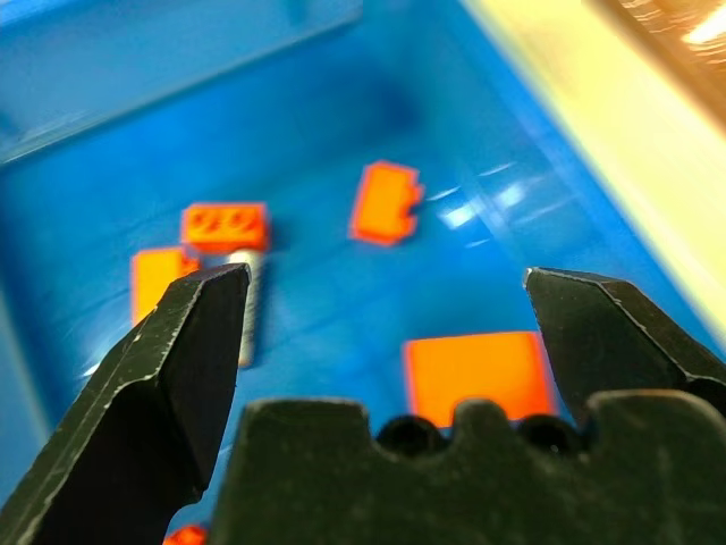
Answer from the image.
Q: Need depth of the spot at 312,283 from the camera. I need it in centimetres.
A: 19.0 cm
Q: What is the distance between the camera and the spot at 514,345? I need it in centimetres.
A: 15.5 cm
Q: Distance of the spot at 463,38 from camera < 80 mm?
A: No
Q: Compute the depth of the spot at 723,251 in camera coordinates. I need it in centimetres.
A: 20.5 cm
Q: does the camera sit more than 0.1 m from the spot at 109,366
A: No
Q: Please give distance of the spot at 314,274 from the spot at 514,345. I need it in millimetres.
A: 85 mm
